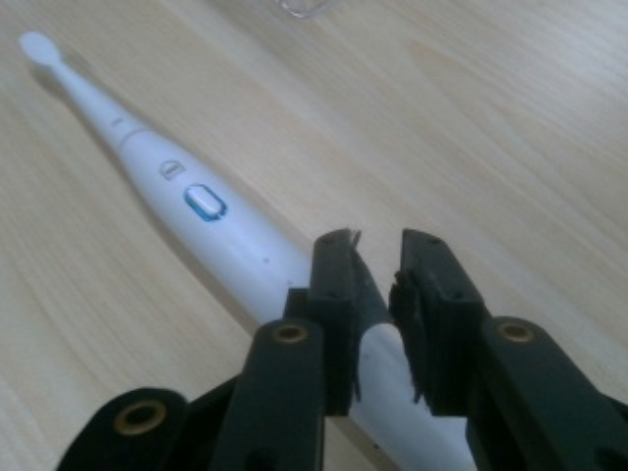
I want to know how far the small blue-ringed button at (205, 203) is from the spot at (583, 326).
13.4 centimetres
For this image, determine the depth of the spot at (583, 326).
14.1 centimetres
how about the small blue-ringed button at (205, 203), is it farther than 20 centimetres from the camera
no
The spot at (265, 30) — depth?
20.0 centimetres
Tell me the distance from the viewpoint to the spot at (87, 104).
17.3 centimetres
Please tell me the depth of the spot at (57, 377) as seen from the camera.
14.2 centimetres
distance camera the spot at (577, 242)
15.3 centimetres
